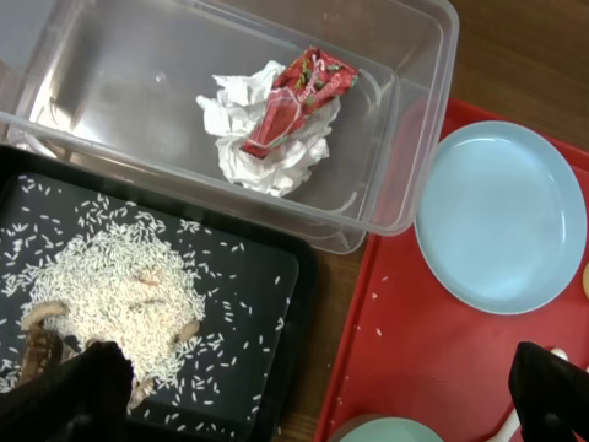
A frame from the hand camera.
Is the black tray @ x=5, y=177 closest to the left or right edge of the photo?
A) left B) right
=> A
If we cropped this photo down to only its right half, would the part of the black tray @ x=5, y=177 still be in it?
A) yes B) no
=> B
